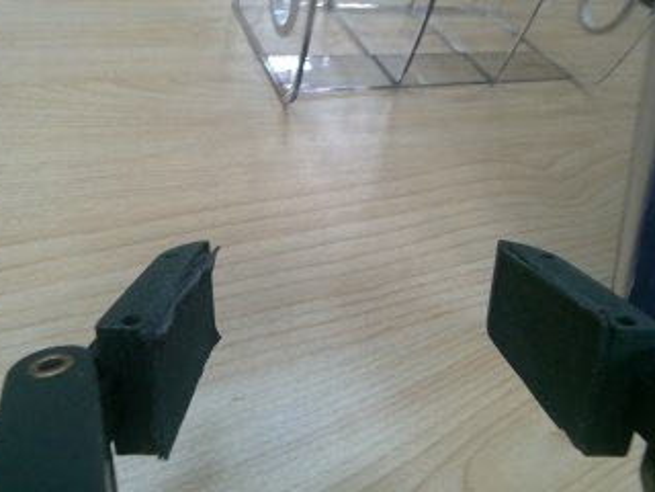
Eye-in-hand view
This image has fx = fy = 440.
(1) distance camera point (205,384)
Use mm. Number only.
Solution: 144
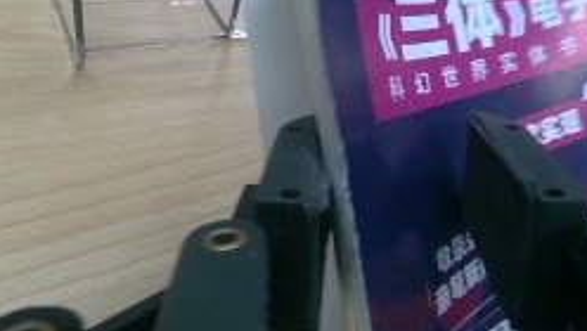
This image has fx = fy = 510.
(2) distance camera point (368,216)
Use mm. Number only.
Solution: 85
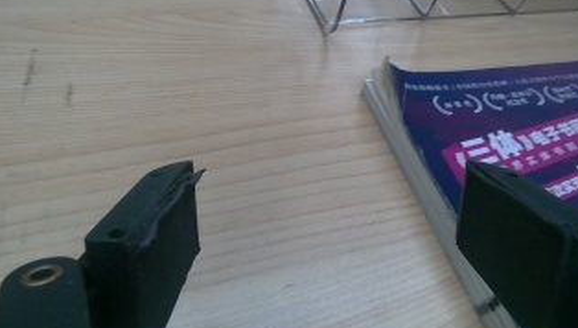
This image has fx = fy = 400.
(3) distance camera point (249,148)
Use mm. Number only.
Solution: 194
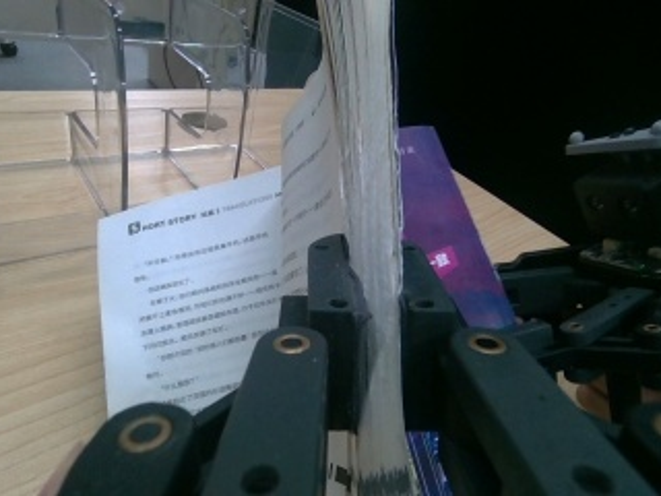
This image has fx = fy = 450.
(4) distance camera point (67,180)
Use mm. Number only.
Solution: 335
